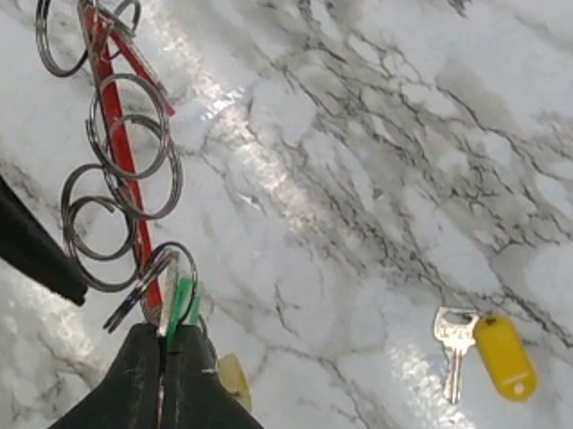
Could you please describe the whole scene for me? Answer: A dark gripper reaches in from the bottom left over a glossy, white and grey marble-patterned surface. Near its tips are several coiled metal wire loops along with a thin red strip and a bit of green. On the right, a silver key lies beside a yellow tag.
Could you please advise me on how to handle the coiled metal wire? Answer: Lift it slowly and gently so the loops don't snag or bend.
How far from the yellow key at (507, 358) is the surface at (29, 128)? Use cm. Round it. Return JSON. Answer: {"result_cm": 31}
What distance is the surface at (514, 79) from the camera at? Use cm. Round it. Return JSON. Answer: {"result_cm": 43}
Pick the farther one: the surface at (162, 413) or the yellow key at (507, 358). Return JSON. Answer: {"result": "yellow key at (507, 358)"}
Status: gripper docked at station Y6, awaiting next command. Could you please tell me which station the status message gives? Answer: Station Y6
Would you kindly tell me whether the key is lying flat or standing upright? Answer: Lying flat
